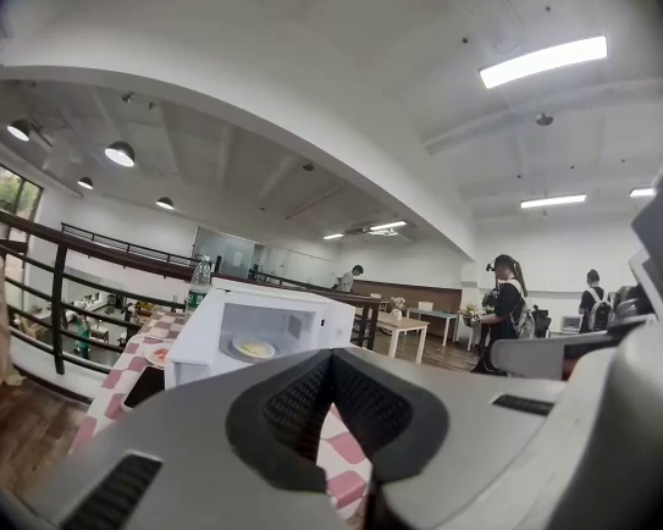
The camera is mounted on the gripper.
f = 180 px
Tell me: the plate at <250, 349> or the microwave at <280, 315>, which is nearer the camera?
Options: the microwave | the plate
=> the plate
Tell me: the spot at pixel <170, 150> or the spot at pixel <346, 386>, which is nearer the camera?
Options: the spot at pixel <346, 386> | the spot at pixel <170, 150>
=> the spot at pixel <346, 386>
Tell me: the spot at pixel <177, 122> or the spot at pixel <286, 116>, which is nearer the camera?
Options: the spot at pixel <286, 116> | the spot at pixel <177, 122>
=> the spot at pixel <286, 116>
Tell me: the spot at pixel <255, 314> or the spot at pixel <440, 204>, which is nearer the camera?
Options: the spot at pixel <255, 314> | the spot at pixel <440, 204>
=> the spot at pixel <255, 314>
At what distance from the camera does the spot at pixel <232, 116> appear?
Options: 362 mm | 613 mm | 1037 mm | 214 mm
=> 1037 mm
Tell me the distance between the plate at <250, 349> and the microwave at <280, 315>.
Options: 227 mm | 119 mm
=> 227 mm
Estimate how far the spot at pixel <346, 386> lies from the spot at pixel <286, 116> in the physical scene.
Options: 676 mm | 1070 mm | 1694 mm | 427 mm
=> 1694 mm
